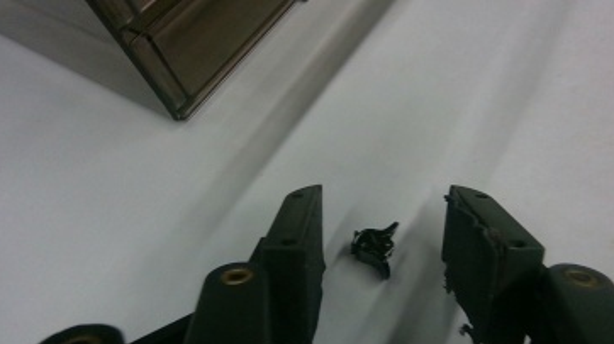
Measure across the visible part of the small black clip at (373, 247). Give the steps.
True size ≈ 1.3 cm
Edges: (351, 244), (393, 251)
Size in pixels = √((393 - 351)² + (251 - 244)²) = 43 px
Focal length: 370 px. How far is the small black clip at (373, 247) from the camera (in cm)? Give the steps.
Distance = focal length · true size / size in pixels = 370 · 1.3 / 43 = 11.2 cm
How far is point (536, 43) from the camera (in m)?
0.147
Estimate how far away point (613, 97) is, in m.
0.134
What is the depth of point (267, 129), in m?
0.136
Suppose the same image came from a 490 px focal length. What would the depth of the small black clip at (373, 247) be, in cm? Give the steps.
Distance = focal length · true size / size in pixels = 490 · 1.3 / 43 = 14.8 cm
